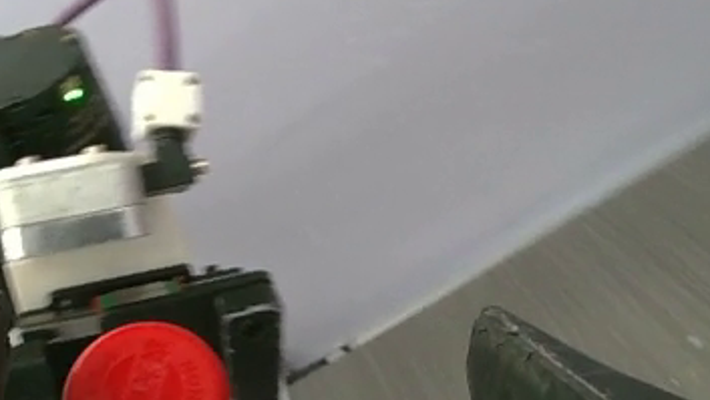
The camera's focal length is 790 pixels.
which way to nudge the arm for the red cap @ (149, 394), left or right

left

Distance of the red cap @ (149, 394) from the lens, in cm?

14.4 cm

